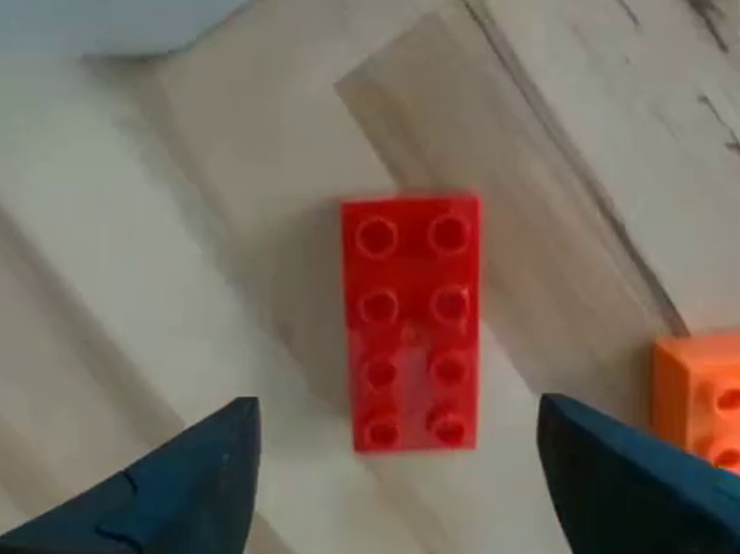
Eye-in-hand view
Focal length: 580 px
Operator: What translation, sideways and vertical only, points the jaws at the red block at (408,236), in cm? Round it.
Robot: 0 centimeters right and 3 centimeters up, then it's aligned.
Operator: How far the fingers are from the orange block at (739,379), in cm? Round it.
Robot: Around 9 centimeters, I'd say.
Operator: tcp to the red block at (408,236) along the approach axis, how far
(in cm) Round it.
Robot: Roughly 4 centimeters.
